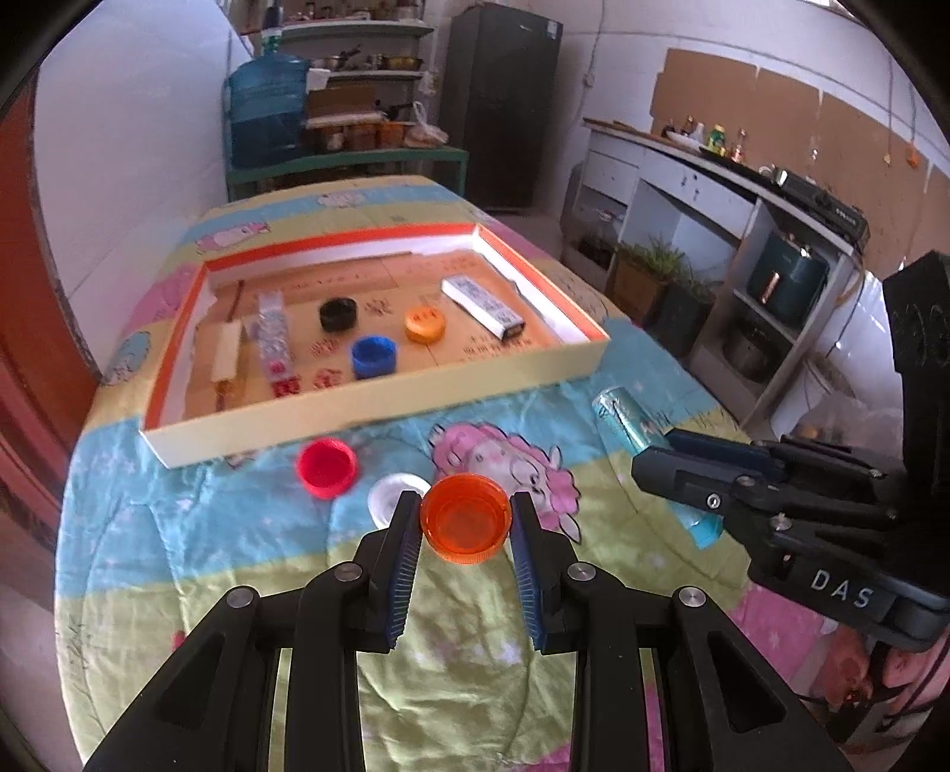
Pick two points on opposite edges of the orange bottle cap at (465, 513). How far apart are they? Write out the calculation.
Real span ≈ 3.2 cm
Opposite edges: (465, 472), (465, 565)
Span in pixels = 565 − 472 = 93 px
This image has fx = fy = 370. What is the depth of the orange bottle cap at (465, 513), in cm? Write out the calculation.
Distance = focal length × real span ÷ span in pixels = 370 × 3.2 ÷ 93 = 12.7 cm
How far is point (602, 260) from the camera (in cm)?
148.8
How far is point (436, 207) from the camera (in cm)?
52.4
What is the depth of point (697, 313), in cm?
108.6
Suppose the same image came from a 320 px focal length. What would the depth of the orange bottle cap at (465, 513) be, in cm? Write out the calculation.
Distance = focal length × real span ÷ span in pixels = 320 × 3.2 ÷ 93 = 11.0 cm
